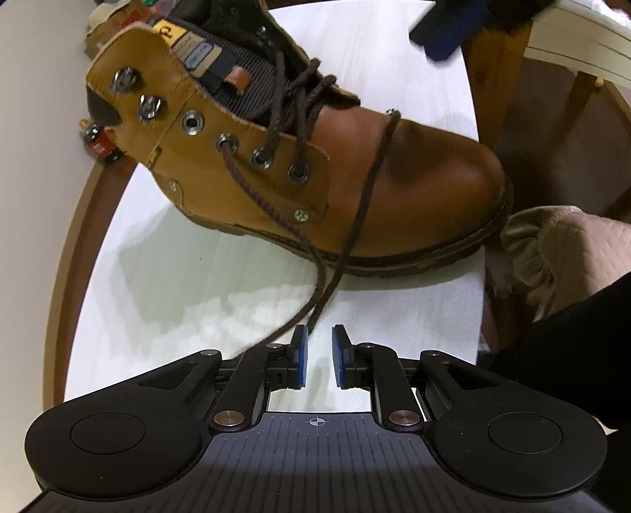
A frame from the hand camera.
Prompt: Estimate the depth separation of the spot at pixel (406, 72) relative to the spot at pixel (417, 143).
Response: 112 millimeters

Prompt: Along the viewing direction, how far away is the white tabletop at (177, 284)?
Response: 233 millimeters

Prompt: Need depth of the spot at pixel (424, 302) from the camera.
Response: 185 millimeters

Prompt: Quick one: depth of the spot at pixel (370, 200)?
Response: 156 millimeters

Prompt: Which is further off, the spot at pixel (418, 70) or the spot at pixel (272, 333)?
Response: the spot at pixel (418, 70)

